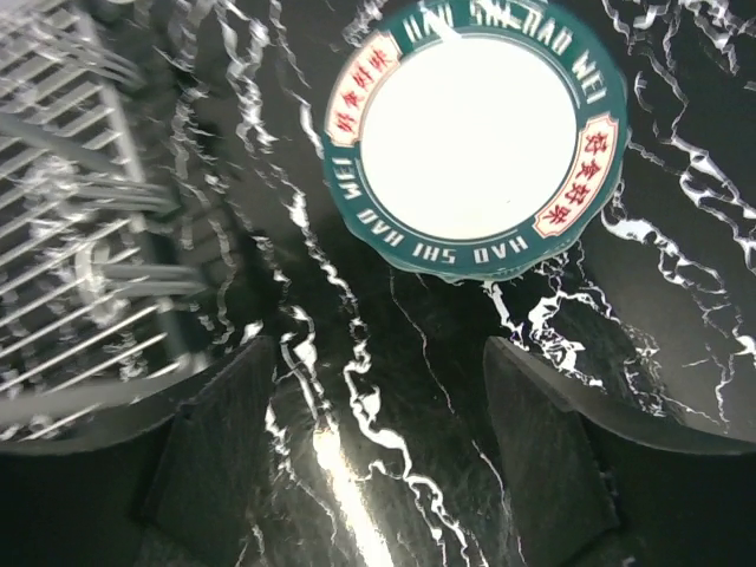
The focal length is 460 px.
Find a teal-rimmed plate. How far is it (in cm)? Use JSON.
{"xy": [471, 135], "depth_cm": 32.4}
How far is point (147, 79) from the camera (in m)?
0.412
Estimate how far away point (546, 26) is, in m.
0.310
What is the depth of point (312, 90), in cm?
37.4
